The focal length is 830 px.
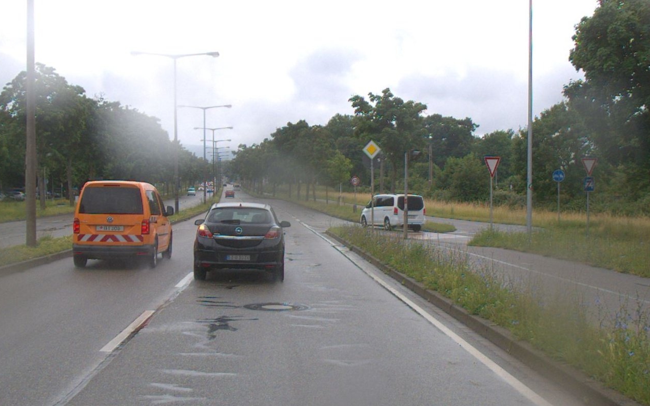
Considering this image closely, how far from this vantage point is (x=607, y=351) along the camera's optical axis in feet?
22.4

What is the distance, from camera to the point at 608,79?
112ft

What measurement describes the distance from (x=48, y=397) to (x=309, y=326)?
4.24 metres

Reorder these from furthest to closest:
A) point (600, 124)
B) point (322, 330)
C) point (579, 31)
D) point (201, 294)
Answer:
point (600, 124) > point (579, 31) > point (201, 294) > point (322, 330)

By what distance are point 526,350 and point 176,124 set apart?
4668 centimetres

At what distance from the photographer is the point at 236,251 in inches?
565

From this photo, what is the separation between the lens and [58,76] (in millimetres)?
71627

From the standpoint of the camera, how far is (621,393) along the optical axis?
6.26m

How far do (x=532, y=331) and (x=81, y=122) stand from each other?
68.1 m

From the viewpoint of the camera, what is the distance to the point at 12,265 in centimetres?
1606

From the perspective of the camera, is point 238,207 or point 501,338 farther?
point 238,207

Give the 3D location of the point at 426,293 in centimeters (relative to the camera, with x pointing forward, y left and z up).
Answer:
(1375, -168, -144)

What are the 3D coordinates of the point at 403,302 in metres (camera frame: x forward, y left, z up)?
(12.84, -1.21, -1.47)

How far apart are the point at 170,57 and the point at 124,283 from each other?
1592 inches

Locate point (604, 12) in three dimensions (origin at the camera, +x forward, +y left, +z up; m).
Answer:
(31.00, -10.36, 6.75)

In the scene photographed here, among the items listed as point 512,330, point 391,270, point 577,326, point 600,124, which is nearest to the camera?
point 577,326

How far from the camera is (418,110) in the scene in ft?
171

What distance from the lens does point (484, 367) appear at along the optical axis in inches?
310

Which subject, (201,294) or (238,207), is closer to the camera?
(201,294)

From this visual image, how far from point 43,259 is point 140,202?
3.13 meters

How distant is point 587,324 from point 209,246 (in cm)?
766

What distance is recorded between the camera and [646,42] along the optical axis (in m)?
30.8
